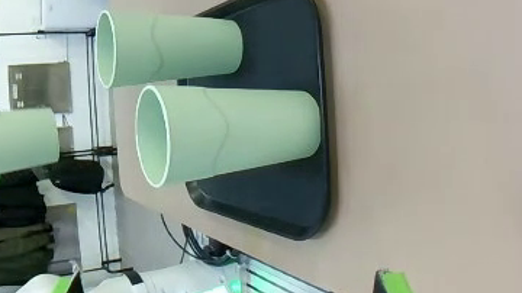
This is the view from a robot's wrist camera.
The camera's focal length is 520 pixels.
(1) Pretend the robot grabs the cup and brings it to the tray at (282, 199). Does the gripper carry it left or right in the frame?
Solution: Right.
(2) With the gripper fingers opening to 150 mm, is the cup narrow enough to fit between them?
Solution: Yes.
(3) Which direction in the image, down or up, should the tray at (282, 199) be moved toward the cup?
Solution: Up.
